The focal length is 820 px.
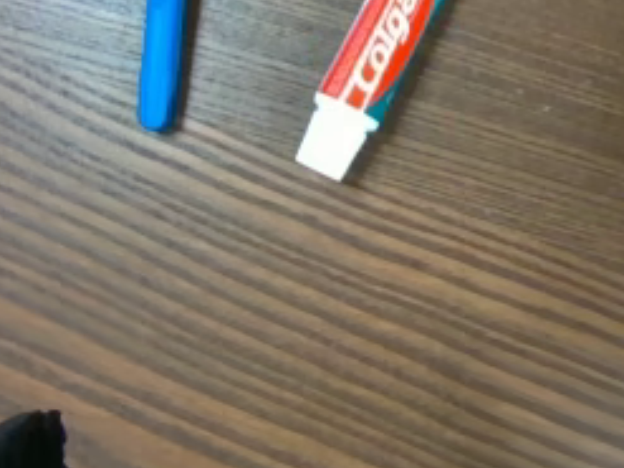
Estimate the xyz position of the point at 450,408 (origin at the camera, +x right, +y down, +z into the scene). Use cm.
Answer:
(4.7, 5.8, 27.5)

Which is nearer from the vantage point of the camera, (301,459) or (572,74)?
(572,74)

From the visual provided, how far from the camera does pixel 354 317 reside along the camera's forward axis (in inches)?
10.88

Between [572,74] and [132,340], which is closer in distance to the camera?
[572,74]

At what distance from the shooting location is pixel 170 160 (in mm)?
279

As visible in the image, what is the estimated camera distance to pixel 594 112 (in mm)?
260

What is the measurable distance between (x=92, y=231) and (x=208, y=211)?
0.124 feet

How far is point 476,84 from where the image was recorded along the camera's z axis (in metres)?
0.264

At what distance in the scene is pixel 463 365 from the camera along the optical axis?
27.3 centimetres

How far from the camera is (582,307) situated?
266 millimetres

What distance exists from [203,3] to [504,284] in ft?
0.442

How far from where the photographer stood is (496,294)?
0.270 meters

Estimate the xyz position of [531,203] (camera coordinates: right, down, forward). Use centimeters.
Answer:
(7.3, -1.0, 26.5)

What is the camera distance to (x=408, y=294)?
0.273 metres

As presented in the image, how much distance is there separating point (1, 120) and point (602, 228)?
0.654ft

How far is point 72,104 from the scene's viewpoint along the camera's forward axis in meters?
0.281

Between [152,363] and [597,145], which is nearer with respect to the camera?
[597,145]

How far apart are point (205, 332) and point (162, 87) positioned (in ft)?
0.264

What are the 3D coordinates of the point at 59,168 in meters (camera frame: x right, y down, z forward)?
(-0.080, -0.022, 0.283)

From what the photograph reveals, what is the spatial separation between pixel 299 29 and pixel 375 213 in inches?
2.57

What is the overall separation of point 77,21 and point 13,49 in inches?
0.87
